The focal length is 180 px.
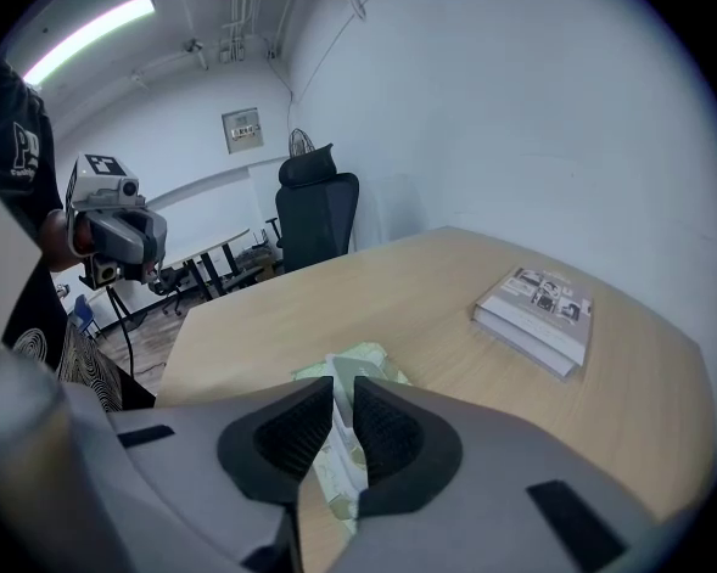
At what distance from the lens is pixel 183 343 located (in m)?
0.289

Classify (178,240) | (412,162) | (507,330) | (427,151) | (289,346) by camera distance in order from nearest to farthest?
(507,330)
(289,346)
(427,151)
(412,162)
(178,240)

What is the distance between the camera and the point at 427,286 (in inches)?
14.81

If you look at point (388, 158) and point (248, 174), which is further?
point (248, 174)

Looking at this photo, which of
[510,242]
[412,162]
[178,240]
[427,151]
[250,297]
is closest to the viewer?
[250,297]

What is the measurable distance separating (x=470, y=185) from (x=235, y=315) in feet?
2.925

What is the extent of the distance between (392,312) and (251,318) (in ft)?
0.945

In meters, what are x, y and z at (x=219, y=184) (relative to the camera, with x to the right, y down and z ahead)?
(-1.853, -1.403, 1.916)

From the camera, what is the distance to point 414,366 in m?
0.223

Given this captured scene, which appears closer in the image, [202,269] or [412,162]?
[412,162]

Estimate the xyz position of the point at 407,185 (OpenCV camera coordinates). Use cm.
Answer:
(26.6, -54.3, 91.0)

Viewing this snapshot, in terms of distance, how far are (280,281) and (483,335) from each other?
47.1 cm

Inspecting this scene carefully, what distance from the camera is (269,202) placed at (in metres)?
2.341

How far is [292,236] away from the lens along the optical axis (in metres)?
0.949

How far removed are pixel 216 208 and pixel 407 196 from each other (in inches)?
100.44

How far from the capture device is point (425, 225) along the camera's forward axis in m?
0.914

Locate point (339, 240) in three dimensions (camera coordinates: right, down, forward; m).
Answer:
(-0.089, -0.216, 0.837)

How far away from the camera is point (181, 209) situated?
178.1 centimetres

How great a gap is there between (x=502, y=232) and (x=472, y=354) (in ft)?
1.918

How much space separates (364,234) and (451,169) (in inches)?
37.09

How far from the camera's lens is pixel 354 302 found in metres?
0.359

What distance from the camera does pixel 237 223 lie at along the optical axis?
225.5 cm

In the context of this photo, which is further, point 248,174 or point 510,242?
point 248,174
